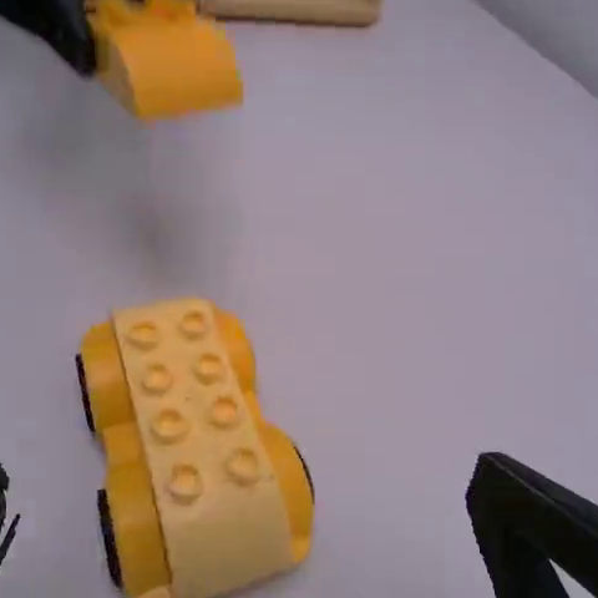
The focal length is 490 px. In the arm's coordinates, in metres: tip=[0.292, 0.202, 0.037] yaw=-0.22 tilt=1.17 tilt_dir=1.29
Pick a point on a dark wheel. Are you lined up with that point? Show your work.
Dark wheel: pixel (106, 523)
Where the gripper would land if it went straight down: (219, 539)
Error right in the picture ≈ -0.030 m
Error up in the picture ≈ 0.008 m
Picture right, in the arm's axes = (cos(yaw), sin(yaw)) = (cos(-0.22), sin(-0.22)) = (0.976, -0.218)
Picture up, in the arm's axes = (-sin(yaw), cos(yaw)) = (0.218, 0.976)
Move = error right × picture right + error up × picture up = -0.030 × (0.976, -0.218) + 0.008 × (0.218, 0.976) = (-0.028, 0.014) m
New position = tip + move = (0.292, 0.202) + (-0.028, 0.014) = (0.264, 0.216) m
Length of the move = √((-0.028)² + 0.014²) = 0.031 m
Lined up (within 0.02 m)? 0.031 ≥ 0.02, so no
